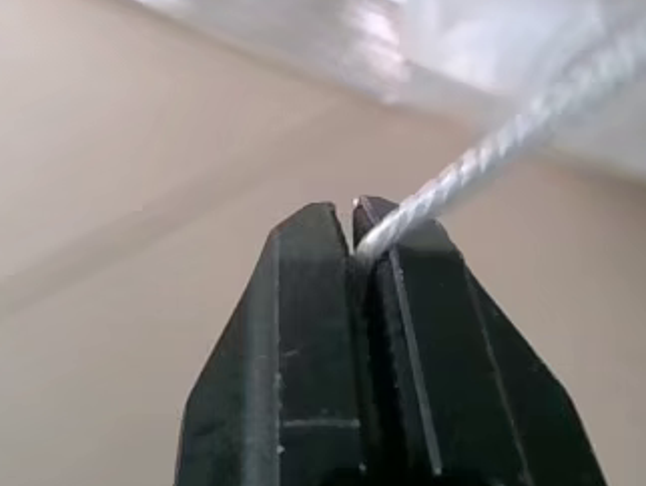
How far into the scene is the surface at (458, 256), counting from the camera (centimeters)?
About 7.5 centimeters.
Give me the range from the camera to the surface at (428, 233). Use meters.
About 0.078 meters.
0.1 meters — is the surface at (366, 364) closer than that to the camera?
Yes.
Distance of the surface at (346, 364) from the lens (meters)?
About 0.066 meters.
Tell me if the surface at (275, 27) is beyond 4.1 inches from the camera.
Yes.
